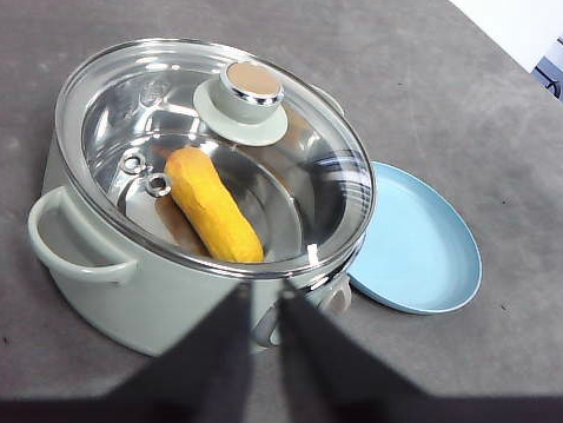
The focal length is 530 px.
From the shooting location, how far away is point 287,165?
1.593 feet

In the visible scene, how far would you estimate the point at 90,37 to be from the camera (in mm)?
628

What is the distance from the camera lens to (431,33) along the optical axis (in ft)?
3.28

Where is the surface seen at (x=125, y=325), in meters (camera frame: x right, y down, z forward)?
(-0.106, 0.077, 0.364)

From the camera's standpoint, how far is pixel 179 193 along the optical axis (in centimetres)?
44.0

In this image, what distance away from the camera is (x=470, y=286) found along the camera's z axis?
1.822 ft

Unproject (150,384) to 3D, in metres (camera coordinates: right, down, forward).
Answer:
(-0.020, 0.026, 0.083)

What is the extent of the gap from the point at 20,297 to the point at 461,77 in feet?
2.56

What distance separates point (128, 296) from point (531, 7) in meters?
1.41

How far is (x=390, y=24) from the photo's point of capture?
96.3cm

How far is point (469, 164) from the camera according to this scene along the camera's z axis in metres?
0.75

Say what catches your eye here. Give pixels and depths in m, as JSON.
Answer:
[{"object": "yellow-orange corn", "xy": [213, 206], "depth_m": 0.428}]

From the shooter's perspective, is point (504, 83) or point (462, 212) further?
point (504, 83)

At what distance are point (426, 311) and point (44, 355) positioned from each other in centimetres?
33.3

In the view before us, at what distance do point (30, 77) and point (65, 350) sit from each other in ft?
1.02

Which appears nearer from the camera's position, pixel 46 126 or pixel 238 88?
pixel 238 88

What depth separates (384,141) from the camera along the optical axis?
28.09 inches

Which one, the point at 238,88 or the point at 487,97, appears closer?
the point at 238,88
